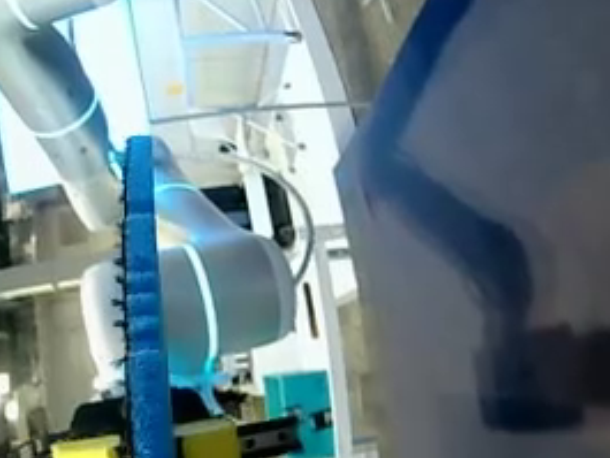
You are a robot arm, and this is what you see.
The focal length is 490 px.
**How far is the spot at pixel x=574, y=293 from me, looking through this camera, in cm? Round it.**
The camera is 42 cm from the spot at pixel x=574, y=293.

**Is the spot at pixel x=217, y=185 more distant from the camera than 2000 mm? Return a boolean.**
True

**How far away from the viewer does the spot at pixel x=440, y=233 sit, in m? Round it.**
The spot at pixel x=440, y=233 sits about 0.68 m away.

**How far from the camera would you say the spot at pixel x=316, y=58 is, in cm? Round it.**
Its depth is about 299 cm.

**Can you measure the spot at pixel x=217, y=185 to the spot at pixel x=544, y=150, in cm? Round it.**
Around 443 cm, point to point.

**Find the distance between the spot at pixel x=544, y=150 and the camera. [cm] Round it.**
Roughly 44 cm from the viewpoint.

